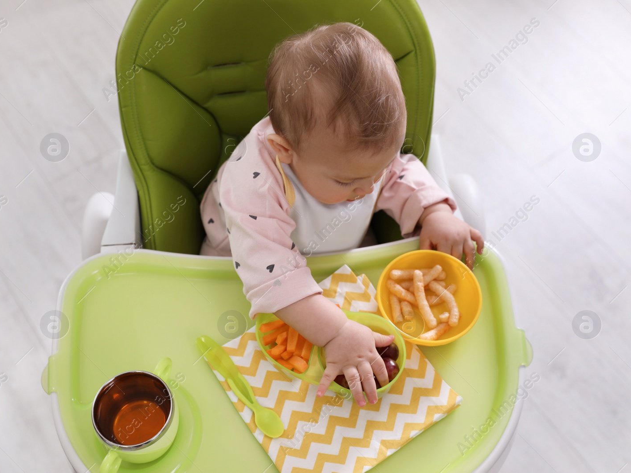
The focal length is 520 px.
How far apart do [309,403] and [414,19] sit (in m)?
0.62

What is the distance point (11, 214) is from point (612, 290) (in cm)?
181

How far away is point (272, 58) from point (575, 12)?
5.93 ft

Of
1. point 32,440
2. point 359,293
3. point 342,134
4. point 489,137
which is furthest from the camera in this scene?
point 489,137

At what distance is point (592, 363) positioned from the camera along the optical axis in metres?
1.41

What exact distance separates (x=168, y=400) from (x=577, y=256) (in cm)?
134

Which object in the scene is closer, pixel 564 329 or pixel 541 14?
pixel 564 329

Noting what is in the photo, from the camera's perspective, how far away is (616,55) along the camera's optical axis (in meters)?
1.95

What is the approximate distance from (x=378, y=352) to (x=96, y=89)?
1.55 meters

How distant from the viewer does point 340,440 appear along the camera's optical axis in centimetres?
68

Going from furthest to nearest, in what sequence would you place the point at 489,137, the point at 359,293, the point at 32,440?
1. the point at 489,137
2. the point at 32,440
3. the point at 359,293

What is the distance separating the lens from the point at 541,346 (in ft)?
4.69

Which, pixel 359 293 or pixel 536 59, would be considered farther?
pixel 536 59

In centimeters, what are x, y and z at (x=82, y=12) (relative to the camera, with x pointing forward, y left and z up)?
(200, 89, 85)

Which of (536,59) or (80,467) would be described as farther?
(536,59)

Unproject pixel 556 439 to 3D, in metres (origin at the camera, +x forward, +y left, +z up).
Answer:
(1.32, -0.61, -0.51)

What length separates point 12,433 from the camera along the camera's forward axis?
1279 millimetres

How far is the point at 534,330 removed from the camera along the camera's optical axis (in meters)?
1.45

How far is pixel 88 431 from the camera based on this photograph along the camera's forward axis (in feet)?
2.26

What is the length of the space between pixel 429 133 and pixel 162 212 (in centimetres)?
50

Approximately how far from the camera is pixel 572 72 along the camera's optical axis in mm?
1920

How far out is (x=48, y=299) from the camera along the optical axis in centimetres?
146

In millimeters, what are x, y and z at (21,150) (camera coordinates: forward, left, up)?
(1701, 953, 280)
